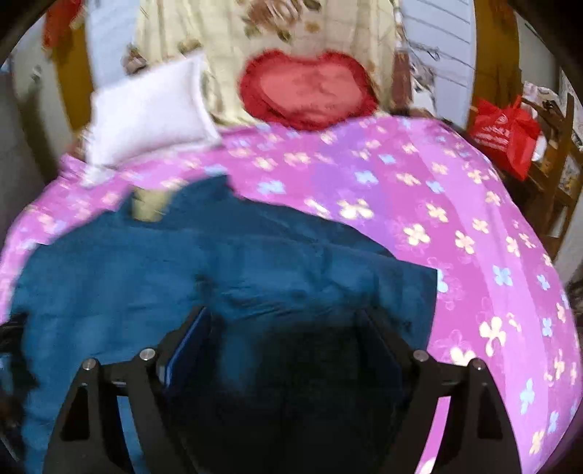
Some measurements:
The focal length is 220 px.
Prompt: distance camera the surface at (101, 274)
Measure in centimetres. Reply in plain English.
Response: The camera sees the surface at (101, 274) at a depth of 13.0 centimetres.

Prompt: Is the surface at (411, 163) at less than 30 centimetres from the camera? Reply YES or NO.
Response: NO

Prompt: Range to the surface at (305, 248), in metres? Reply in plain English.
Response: The depth of the surface at (305, 248) is 0.141 metres.

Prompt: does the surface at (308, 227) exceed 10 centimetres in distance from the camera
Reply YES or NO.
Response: YES

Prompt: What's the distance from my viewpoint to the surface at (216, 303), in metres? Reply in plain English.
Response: Along the camera's viewing axis, the surface at (216, 303) is 0.124 metres out.

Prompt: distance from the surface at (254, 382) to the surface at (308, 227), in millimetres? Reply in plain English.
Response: The vector from the surface at (254, 382) to the surface at (308, 227) has a length of 151 millimetres.

